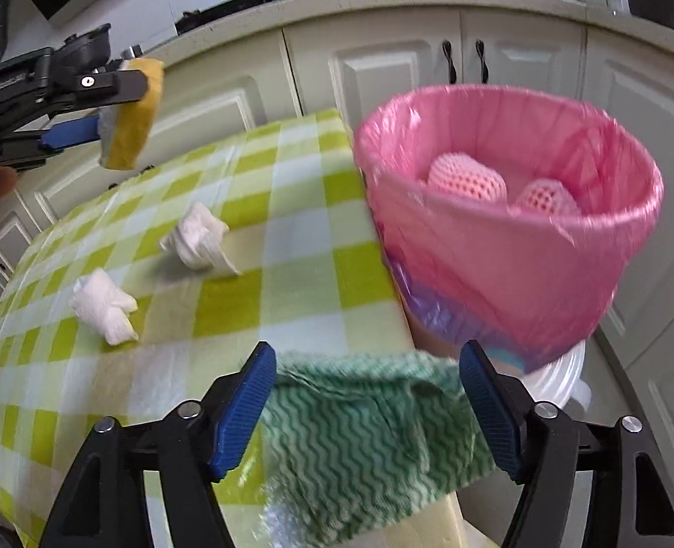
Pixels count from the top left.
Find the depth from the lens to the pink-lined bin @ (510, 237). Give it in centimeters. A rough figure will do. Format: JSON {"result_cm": 13}
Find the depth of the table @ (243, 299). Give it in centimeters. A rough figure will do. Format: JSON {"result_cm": 23}
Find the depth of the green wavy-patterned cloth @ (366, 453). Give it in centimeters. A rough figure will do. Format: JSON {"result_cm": 14}
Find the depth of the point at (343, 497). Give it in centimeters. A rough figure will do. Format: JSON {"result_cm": 13}
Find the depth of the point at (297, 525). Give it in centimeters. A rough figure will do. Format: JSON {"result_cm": 12}
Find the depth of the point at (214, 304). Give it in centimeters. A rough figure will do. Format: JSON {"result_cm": 23}
